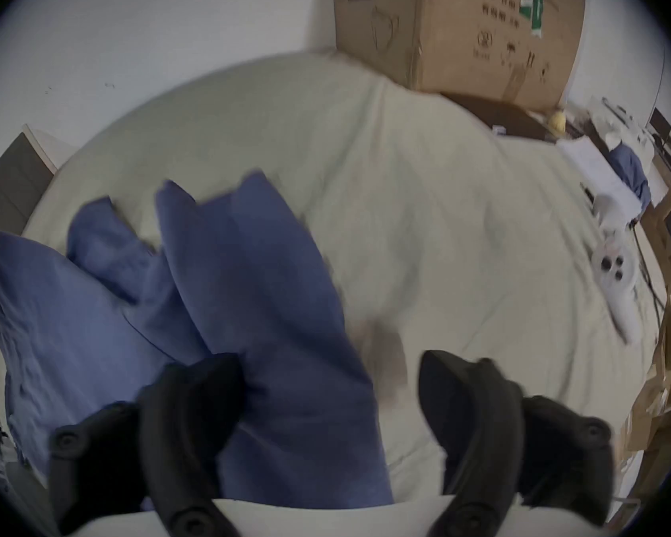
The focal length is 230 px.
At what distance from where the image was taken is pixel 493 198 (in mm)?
176

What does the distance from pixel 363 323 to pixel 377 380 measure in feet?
0.112

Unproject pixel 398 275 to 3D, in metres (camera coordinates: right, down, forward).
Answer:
(0.042, 0.005, 0.145)

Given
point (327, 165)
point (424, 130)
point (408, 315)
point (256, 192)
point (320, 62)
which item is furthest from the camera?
point (320, 62)

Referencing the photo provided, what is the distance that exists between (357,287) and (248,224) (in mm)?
89

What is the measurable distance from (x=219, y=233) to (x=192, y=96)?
1.756 feet

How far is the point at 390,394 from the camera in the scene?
112 millimetres

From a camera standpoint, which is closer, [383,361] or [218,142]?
[383,361]

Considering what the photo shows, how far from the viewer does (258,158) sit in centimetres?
21.0

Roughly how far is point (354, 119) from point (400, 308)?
0.237 m

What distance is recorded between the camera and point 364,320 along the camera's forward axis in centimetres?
13.2

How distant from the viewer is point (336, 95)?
286 millimetres

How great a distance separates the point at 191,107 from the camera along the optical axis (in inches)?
13.07

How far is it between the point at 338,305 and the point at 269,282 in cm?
4.7

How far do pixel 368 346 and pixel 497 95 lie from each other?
1.906 feet

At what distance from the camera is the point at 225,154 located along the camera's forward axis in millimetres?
219

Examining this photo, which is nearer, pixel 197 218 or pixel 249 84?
pixel 197 218

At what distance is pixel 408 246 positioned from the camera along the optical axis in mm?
155

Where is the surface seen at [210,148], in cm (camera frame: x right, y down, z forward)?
(-15.8, -15.0, 23.0)

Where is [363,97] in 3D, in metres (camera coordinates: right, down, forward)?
(0.046, -0.261, 0.281)

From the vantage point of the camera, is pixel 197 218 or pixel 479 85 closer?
pixel 197 218

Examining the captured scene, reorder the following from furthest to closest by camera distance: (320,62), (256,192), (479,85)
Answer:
1. (320,62)
2. (479,85)
3. (256,192)

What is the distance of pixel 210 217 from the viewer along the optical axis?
0.524ft
